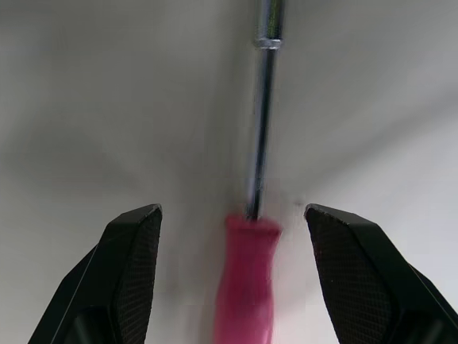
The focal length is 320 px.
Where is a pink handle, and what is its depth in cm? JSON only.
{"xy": [244, 315], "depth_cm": 10.4}
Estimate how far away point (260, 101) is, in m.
0.102
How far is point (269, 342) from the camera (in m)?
0.106
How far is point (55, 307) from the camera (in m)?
0.061
